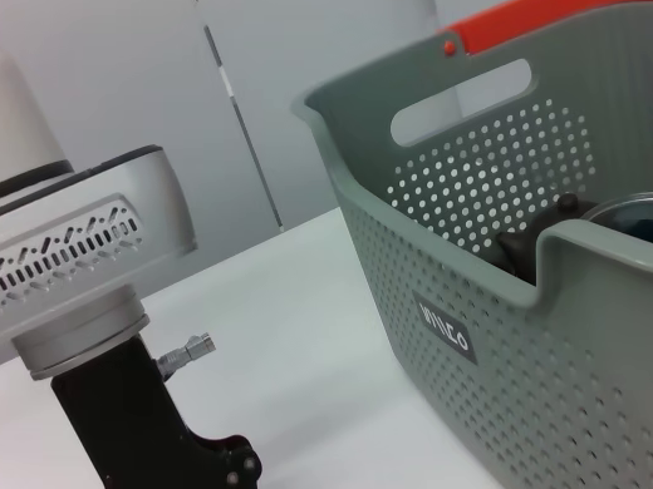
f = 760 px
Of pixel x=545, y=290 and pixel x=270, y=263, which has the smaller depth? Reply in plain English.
In this photo, of pixel x=545, y=290 and pixel x=270, y=263, the one closer to the camera is pixel x=545, y=290.
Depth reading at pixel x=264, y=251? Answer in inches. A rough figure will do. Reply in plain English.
The camera sees pixel x=264, y=251 at a depth of 30 inches.
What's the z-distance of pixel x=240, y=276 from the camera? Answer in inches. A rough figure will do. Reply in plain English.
From the lens, pixel x=240, y=276 is about 29 inches away.
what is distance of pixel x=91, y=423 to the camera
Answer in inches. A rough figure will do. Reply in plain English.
Relative to the camera, pixel x=91, y=423 sits at a depth of 13 inches.
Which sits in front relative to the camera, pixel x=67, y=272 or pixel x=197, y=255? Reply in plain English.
Measured from the camera, the closer of pixel x=67, y=272 and pixel x=197, y=255 is pixel x=67, y=272.
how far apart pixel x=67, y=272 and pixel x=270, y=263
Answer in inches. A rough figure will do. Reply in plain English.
distance from pixel x=67, y=272 to pixel x=270, y=263 is roughly 17 inches
